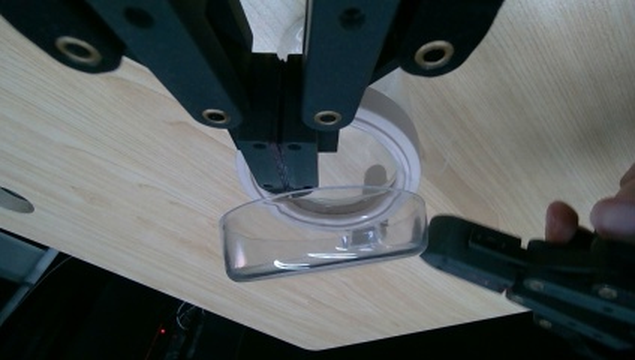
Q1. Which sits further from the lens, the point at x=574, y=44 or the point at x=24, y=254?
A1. point at x=24, y=254

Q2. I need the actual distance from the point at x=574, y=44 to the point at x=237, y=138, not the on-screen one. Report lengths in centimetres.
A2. 19.9

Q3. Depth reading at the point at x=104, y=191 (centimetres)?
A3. 32.3

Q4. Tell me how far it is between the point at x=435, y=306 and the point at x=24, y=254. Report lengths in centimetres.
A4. 157.5

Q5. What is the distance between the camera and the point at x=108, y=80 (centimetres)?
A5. 22.5

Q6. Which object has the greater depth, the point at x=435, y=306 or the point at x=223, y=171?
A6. point at x=435, y=306

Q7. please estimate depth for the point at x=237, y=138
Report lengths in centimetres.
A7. 8.0

